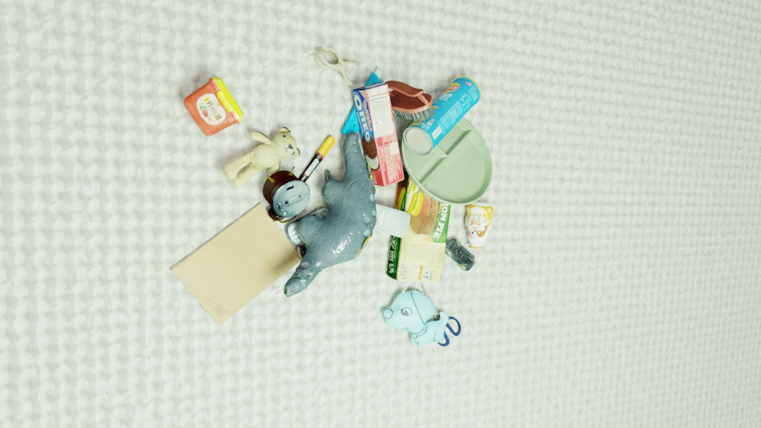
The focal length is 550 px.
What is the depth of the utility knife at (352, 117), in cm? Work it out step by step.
Edges: (378, 67), (346, 134)
True size across the line of sight ~ 15.5 cm
Apparent size = sqrt((378 - 346)**2 + (134 - 67)**2) = 74 px
Depth = focal length * true size / apparent size = 550 * 15.5 / 74 = 115.2 cm
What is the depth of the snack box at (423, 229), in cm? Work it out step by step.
Edges: (407, 174), (393, 279)
True size across the line of sight ~ 23.4 cm
Apparent size = sqrt((407 - 393)**2 + (279 - 174)**2) = 106 px
Depth = focal length * true size / apparent size = 550 * 23.4 / 106 = 121.4 cm
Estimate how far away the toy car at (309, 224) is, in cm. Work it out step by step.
Edges: (286, 233), (328, 212)
True size across the line of sight ~ 9.6 cm
Apparent size = sqrt((328 - 286)**2 + (233 - 212)**2) = 47 px
Depth = focal length * true size / apparent size = 550 * 9.6 / 47 = 112.3 cm
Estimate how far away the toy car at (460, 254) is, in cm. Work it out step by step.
Edges: (446, 242), (472, 266)
True size across the line of sight ~ 8.4 cm
Apparent size = sqrt((472 - 446)**2 + (266 - 242)**2) = 35 px
Depth = focal length * true size / apparent size = 550 * 8.4 / 35 = 132.0 cm
